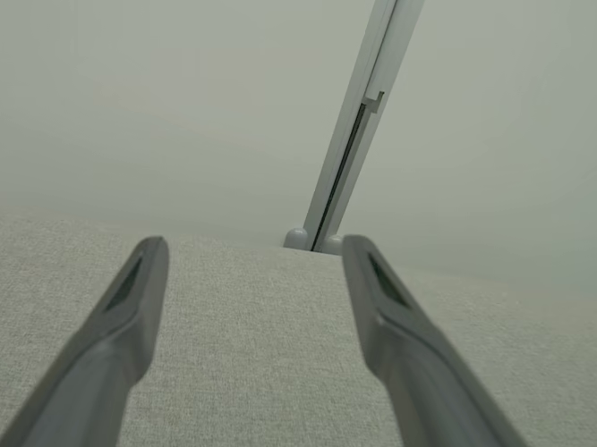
| pixel (186,403) camera distance | 23.7 cm |
| depth of pixel (121,252) | 36.4 cm |
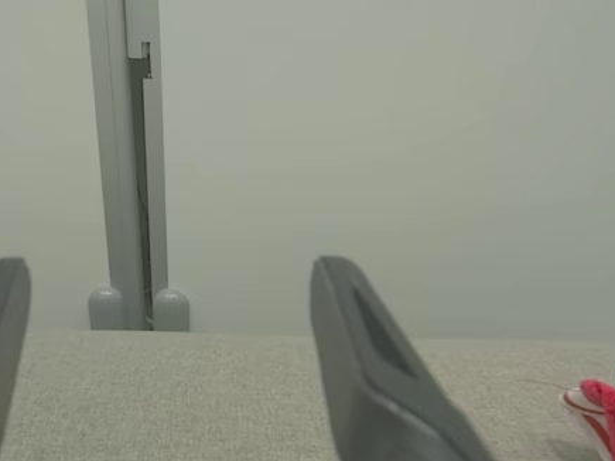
| pixel (31,200) camera distance | 70.1 cm |
| depth of pixel (301,86) | 67.9 cm |
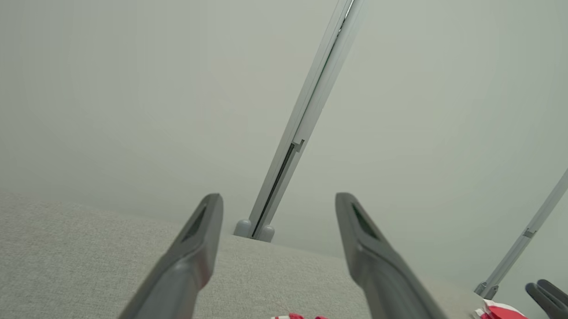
| pixel (417,318) camera distance | 5.8 cm |
| depth of pixel (136,128) | 64.4 cm |
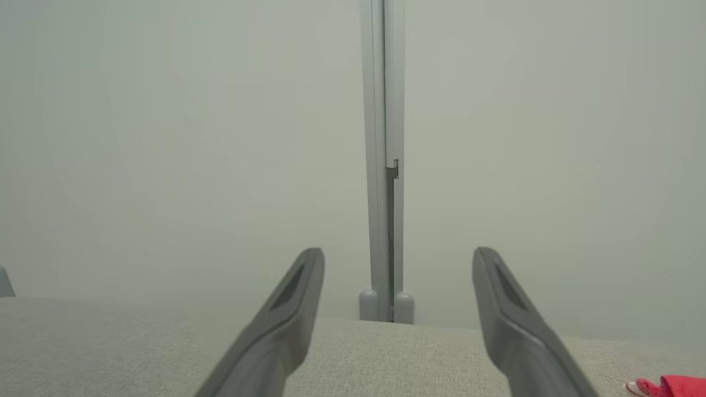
| pixel (329,396) camera distance | 28.8 cm |
| depth of pixel (29,369) | 34.9 cm |
